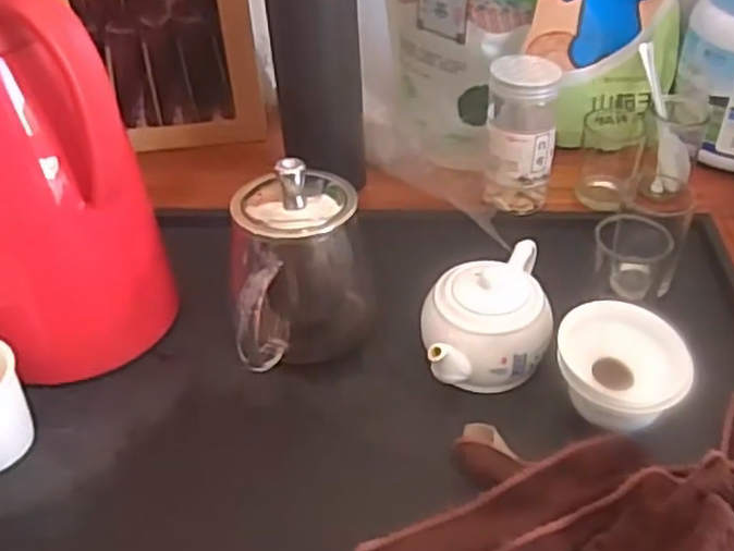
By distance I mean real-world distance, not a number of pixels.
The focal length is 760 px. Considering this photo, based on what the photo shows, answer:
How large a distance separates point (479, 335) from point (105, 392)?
24.2 centimetres

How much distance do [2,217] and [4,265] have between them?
0.030 meters

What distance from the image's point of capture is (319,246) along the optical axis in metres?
0.504

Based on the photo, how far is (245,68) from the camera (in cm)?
69.4

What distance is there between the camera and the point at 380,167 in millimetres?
666

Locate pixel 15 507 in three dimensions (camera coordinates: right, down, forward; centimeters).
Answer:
(-19.3, 13.2, 45.3)

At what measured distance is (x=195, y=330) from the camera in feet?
1.787

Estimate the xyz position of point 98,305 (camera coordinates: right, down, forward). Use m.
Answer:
(-0.165, 0.020, 0.511)

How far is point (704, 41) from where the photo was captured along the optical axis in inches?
23.78

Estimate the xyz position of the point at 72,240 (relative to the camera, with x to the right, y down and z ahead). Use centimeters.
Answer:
(-17.4, -2.0, 49.4)

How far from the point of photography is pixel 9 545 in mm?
435

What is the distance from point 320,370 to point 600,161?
0.292 m

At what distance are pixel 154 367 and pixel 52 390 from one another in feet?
0.198

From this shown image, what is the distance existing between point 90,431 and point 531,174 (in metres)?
0.359

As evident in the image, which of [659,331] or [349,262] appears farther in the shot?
[349,262]

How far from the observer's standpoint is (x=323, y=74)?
1.950ft

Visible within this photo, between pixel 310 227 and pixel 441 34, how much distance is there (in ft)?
0.731

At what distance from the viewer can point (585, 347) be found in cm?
45.5

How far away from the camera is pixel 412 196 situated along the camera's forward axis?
0.677m

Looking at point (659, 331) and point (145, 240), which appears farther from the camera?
point (145, 240)
